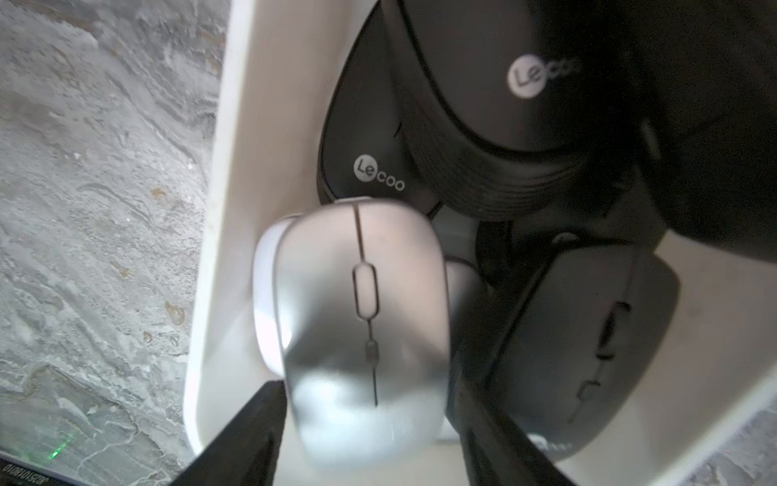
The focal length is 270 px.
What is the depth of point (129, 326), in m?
0.189
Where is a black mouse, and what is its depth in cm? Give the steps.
Pixel: (573, 326)
Opposite edges: (504, 279), (637, 382)
Span in the image = sqrt((637 - 504)^2 + (382 - 279)^2) = 168 px
True span: about 5.2 cm
Distance = focal length * true span / span in the image = 270 * 5.2 / 168 = 8.4 cm
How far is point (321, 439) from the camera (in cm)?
9.5
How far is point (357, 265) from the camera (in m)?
0.085
